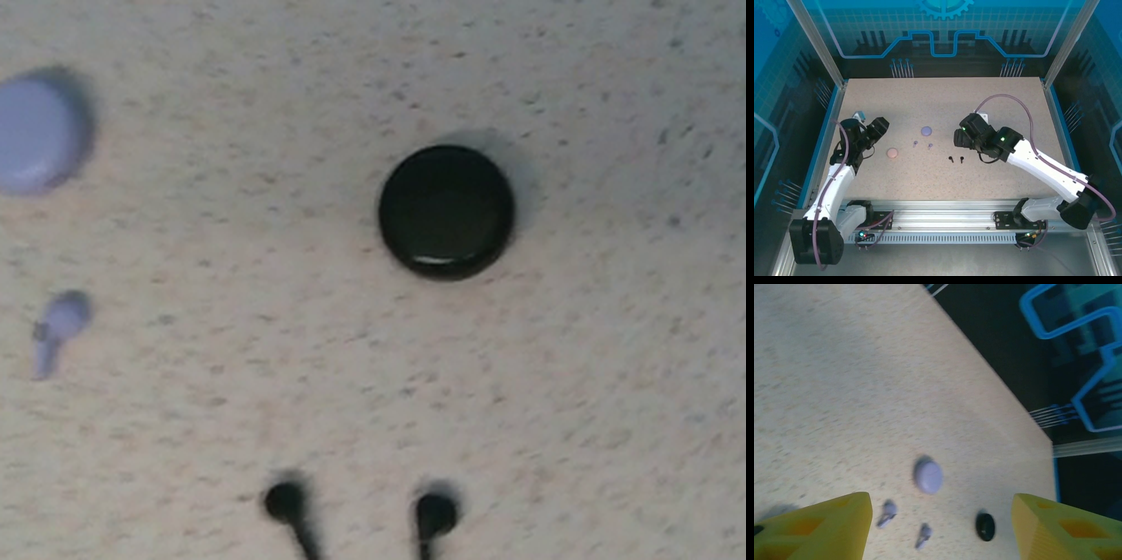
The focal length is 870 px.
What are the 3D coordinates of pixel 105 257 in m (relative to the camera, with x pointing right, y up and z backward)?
(-0.107, 0.009, -0.342)

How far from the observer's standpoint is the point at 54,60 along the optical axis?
0.37m

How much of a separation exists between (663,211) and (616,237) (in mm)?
19

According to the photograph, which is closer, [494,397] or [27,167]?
[494,397]

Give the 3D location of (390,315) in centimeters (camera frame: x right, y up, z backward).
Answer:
(0.6, -1.3, -31.6)

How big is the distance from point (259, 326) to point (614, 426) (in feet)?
0.43

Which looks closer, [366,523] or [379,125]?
[366,523]

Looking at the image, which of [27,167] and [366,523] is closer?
[366,523]

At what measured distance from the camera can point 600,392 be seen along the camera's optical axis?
29.7cm

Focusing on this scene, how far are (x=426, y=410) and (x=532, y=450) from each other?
0.04 m

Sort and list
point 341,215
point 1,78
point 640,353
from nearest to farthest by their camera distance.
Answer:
point 640,353, point 341,215, point 1,78

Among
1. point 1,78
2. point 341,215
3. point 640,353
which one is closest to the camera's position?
point 640,353

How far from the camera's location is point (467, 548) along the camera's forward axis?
0.957ft

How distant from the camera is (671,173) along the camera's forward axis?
311 millimetres

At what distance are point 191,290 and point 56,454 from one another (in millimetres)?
81

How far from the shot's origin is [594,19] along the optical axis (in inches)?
13.00

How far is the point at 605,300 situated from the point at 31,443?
22.1 centimetres

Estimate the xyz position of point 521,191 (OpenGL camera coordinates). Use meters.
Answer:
(0.054, 0.032, -0.319)

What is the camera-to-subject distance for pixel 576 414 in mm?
297

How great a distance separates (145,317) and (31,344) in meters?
0.05

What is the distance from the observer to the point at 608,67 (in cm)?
32.5

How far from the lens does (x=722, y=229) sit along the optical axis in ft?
1.00

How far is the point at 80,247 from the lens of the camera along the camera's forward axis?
0.34 meters
